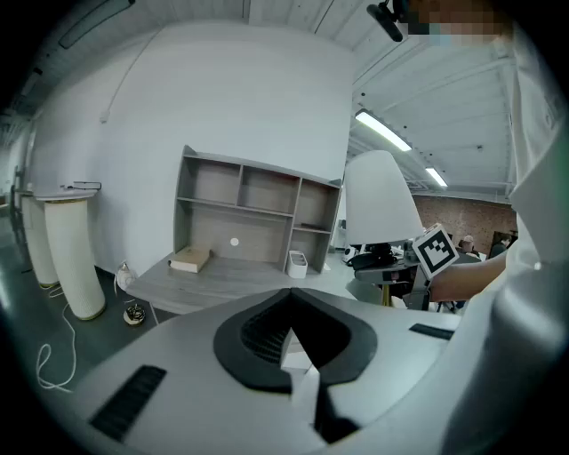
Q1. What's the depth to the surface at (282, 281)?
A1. ~686 millimeters.

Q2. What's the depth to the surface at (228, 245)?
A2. ~805 millimeters.

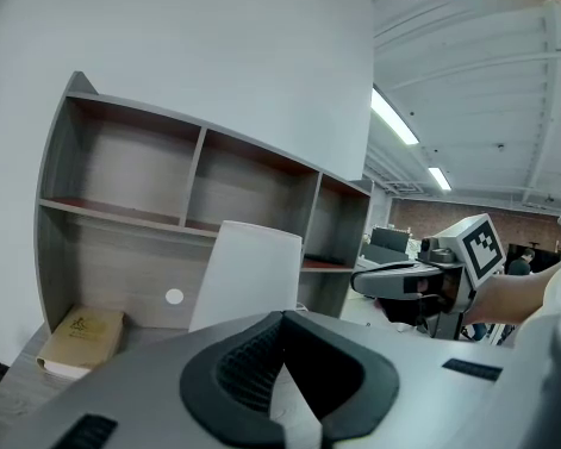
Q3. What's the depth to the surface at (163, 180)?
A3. ~409 millimeters.

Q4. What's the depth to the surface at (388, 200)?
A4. ~4779 millimeters.

